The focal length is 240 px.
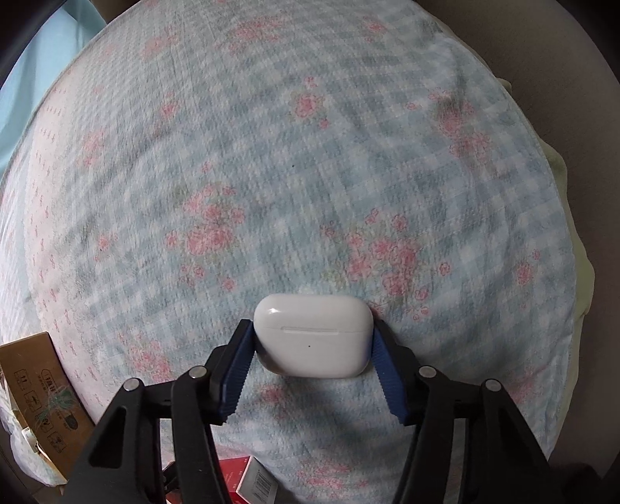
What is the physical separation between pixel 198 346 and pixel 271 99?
0.505 ft

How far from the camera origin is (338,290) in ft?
0.38

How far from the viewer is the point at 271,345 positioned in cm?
10.4

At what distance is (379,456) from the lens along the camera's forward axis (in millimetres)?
116

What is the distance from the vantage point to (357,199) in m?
0.11

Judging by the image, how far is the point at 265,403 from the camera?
0.407 feet

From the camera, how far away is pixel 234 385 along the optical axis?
0.07m

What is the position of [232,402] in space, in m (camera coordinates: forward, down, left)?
(0.068, 0.047, 0.027)

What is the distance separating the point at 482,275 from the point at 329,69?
152mm

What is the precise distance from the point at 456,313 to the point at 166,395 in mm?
139

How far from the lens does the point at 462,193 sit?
105 millimetres

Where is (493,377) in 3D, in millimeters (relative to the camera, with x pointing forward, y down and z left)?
(108, 76, -122)

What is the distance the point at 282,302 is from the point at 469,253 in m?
0.10

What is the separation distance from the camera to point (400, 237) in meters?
0.11

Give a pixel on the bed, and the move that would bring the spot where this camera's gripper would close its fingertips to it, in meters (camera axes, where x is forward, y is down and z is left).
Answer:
(310, 174), offset (-0.015, -0.082, 0.001)
